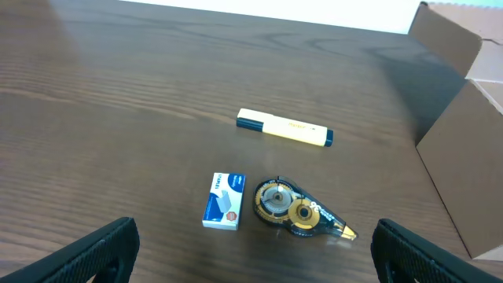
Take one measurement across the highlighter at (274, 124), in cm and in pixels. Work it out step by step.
Actual size ≈ 11.7 cm
Edge pixels: (236, 116), (332, 138)
Apparent size = √((332 - 236)² + (138 - 116)²) = 98 px
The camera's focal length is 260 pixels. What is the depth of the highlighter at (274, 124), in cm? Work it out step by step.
Distance = focal length · actual size / apparent size = 260 · 11.7 / 98 = 31.0 cm
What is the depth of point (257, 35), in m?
0.49
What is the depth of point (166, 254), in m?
0.21
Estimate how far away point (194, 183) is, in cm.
25.8
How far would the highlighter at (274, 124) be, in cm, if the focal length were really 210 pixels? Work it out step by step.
Distance = focal length · actual size / apparent size = 210 · 11.7 / 98 = 25.1 cm
